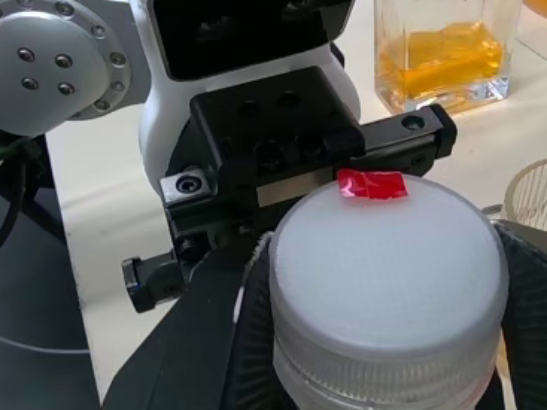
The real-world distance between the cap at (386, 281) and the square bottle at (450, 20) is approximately 14.3 in.
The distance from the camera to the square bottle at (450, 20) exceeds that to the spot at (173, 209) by 10.6 in.
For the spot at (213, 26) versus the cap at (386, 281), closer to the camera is the cap at (386, 281).
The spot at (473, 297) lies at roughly 3.3 in from the camera.
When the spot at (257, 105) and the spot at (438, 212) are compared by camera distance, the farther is the spot at (257, 105).
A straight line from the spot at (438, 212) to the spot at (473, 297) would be 0.7 in long.
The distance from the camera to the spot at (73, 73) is 8.4 in.
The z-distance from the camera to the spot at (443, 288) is 3.3 in.
